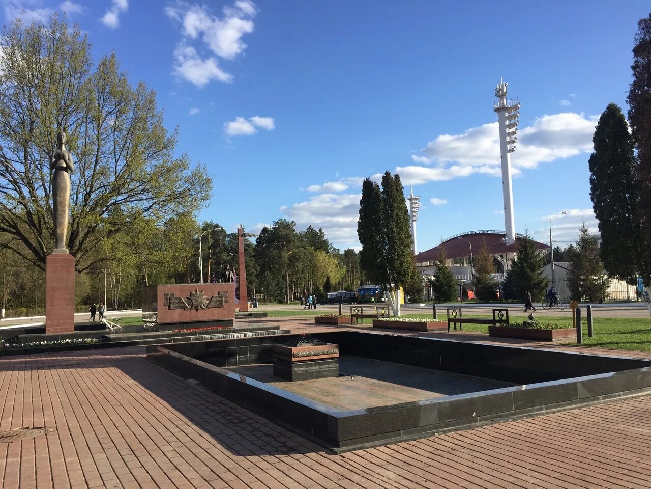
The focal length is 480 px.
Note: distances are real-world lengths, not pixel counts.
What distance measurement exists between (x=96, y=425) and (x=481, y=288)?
143ft

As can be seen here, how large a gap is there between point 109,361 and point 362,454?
379 inches

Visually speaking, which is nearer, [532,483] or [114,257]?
[532,483]

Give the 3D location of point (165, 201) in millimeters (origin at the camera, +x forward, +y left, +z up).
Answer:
(22719, 7581, 2037)

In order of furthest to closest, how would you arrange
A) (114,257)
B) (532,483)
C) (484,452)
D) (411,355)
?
1. (114,257)
2. (411,355)
3. (484,452)
4. (532,483)

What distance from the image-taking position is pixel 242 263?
114 feet

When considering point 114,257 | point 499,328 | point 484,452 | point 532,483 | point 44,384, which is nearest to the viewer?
point 532,483

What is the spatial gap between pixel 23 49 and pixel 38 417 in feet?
66.5

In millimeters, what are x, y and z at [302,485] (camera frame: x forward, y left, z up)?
(3934, 190, -1972)

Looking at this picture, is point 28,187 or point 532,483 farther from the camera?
point 28,187

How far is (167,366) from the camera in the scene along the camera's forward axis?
1047 centimetres

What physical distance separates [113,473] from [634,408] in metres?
6.25

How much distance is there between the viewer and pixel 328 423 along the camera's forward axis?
16.2 ft

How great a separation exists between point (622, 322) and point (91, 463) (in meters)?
18.8

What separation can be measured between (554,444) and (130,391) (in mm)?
6560

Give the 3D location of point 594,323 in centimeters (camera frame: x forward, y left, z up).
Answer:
(1809, -1017, -297)

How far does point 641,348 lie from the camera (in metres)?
11.5

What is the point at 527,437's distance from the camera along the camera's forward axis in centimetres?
510

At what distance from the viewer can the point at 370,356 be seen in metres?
13.2

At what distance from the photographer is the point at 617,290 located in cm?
4481

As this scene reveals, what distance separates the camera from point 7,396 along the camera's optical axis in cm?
814

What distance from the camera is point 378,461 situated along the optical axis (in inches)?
177
